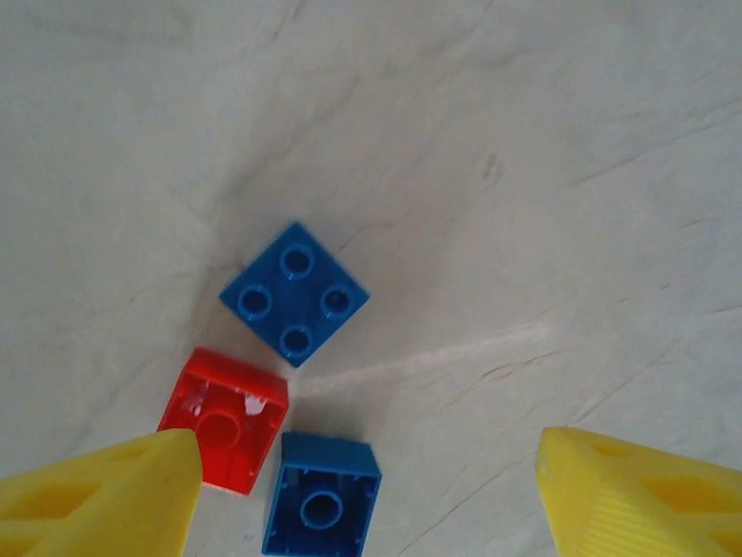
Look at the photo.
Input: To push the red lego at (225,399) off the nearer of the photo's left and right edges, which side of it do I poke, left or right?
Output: Right
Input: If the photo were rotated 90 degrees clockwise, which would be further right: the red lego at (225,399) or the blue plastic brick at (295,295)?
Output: The blue plastic brick
